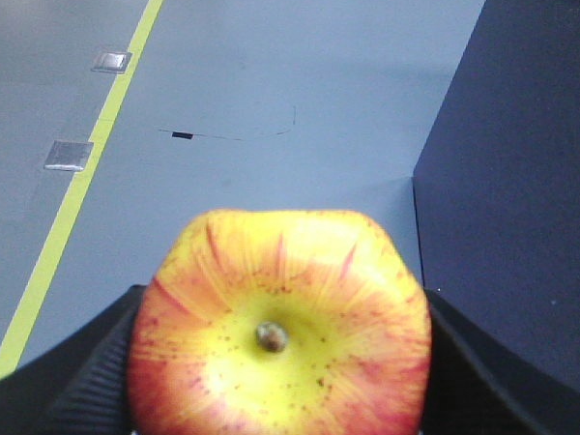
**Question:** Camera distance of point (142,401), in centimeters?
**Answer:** 9.9 cm

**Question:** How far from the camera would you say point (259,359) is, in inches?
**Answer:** 4.0 in

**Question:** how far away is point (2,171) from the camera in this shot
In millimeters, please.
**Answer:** 1384 mm

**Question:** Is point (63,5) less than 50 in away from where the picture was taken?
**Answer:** no

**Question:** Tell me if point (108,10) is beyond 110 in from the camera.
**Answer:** no

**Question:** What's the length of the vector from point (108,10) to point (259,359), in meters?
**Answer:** 2.068 m

